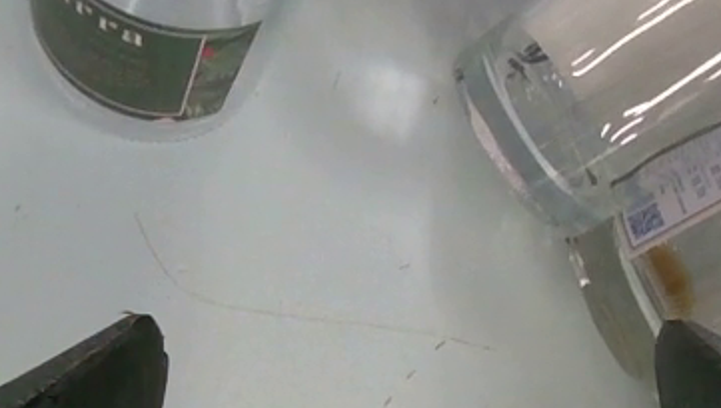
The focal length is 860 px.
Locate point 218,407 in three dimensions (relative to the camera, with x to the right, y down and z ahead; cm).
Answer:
(-5.5, 8.0, 33.9)

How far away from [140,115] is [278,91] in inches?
3.03

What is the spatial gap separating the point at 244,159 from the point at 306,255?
48 mm

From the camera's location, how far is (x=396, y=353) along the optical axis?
36.8 cm

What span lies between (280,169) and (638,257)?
6.06 inches

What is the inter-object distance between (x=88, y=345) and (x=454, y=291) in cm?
26.8

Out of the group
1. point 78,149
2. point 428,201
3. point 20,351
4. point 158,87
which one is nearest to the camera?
point 158,87

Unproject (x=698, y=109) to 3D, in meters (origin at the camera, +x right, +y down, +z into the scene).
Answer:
(0.131, -0.037, 0.325)

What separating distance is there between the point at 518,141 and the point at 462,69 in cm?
4.2

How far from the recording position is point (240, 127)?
37.2 centimetres

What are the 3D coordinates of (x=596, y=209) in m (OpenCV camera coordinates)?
(0.094, 0.002, 0.337)

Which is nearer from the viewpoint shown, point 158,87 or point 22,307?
point 158,87

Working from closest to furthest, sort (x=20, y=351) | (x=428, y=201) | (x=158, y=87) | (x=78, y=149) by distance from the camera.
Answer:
(x=158, y=87) → (x=20, y=351) → (x=78, y=149) → (x=428, y=201)

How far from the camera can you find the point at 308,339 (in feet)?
1.173

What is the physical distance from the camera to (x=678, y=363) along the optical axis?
5.22 inches

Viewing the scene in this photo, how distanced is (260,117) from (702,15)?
0.184 metres

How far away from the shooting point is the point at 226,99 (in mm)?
327

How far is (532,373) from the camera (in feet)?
1.268

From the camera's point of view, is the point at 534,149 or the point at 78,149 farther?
the point at 78,149

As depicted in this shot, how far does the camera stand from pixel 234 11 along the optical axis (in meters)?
0.255

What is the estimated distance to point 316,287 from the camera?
1.195 ft

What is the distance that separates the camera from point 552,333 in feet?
1.295

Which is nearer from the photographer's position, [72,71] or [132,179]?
[72,71]
